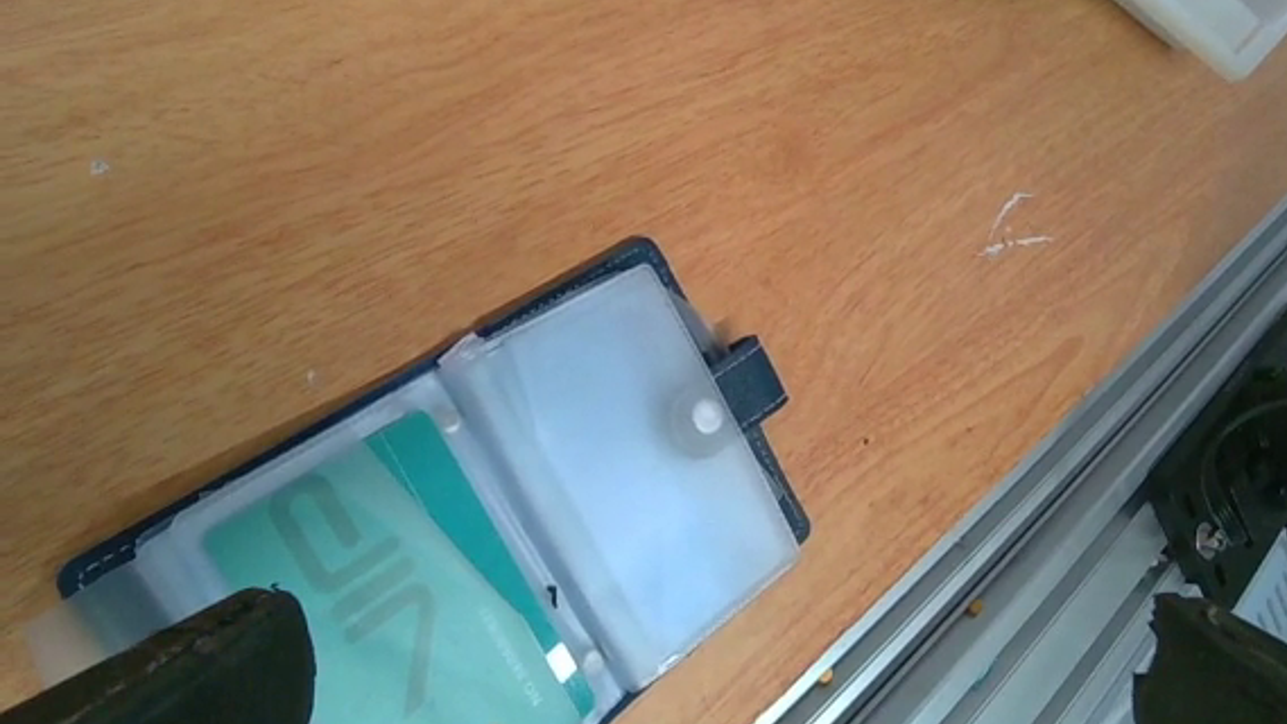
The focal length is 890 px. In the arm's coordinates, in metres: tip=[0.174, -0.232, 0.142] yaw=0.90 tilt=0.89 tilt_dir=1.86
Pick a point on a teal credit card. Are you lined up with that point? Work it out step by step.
Teal credit card: pixel (455, 688)
Going straight down, the gripper lands at: (401, 590)
Offset right in the picture ≈ 0.014 m
Offset up in the picture ≈ -0.021 m
Picture right, in the arm's axes = (cos(yaw), sin(yaw)) = (cos(0.90), sin(0.90)) = (0.622, 0.783)
Picture up, in the arm's axes = (-sin(yaw), cos(yaw)) = (-0.783, 0.622)
Move = offset right · picture right + offset up · picture up = 0.014 · (0.622, 0.783) + (-0.021) · (-0.783, 0.622) = (0.025, -0.002) m
Target = tip + move = (0.174, -0.232) + (0.025, -0.002) = (0.199, -0.234) m
Length of the move = √(0.025² + (-0.002)²) = 0.025 m
Lined up (within 0.02 m)? 0.025 ≥ 0.02, so no
